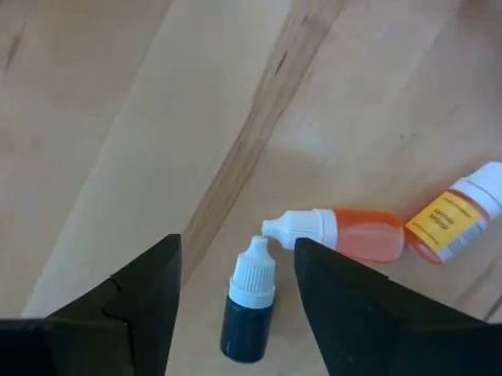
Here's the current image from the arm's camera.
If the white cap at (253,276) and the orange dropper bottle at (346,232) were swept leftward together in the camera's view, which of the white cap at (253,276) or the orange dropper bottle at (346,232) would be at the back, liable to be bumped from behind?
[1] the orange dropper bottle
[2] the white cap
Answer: [1]
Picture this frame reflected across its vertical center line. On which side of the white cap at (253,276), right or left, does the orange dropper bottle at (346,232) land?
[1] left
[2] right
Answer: [1]
